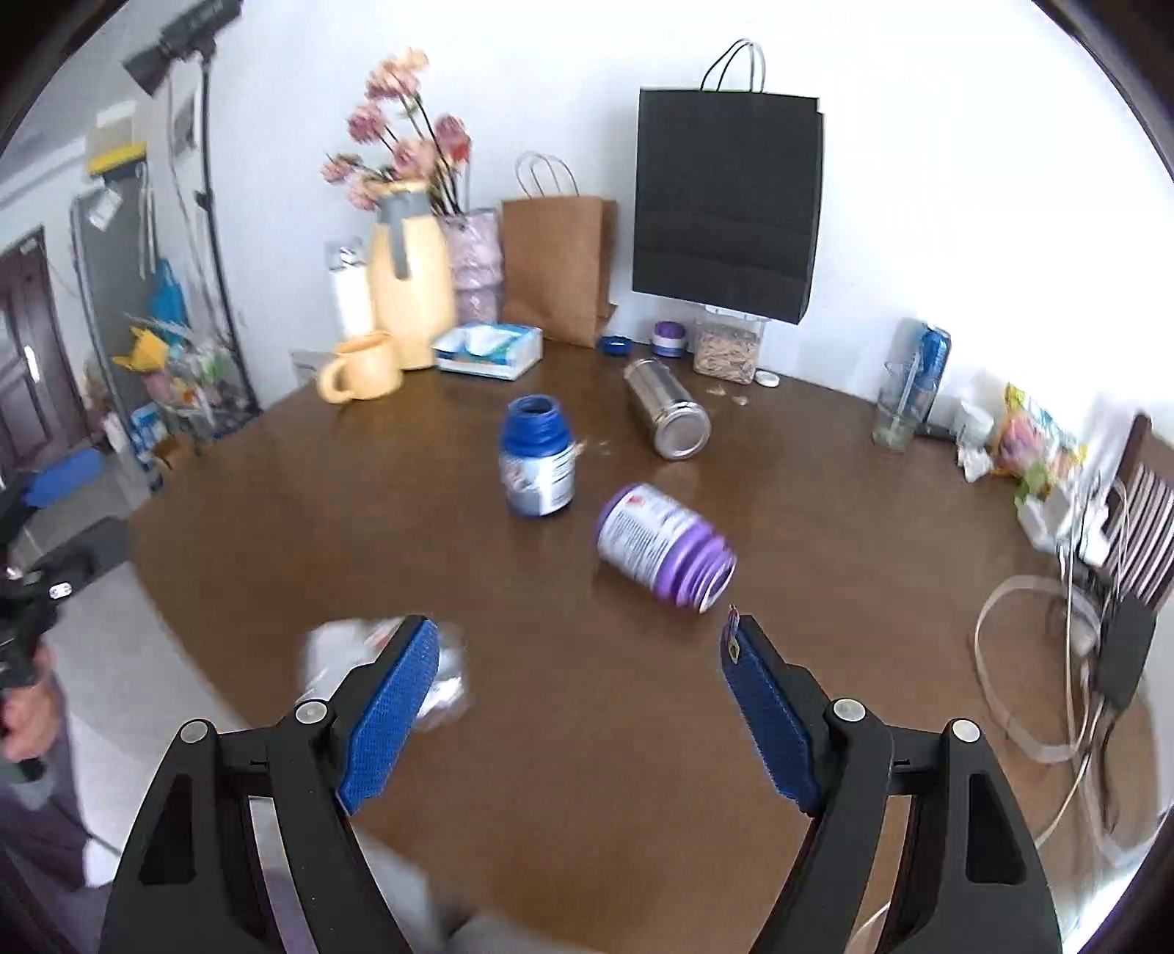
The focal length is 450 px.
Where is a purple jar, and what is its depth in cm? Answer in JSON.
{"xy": [662, 544], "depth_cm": 30.2}
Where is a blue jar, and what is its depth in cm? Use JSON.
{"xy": [536, 459], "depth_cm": 36.5}
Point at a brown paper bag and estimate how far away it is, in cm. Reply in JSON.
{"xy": [556, 240], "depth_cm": 66.4}
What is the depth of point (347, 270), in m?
0.550
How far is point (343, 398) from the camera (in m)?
0.575
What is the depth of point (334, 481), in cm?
45.0
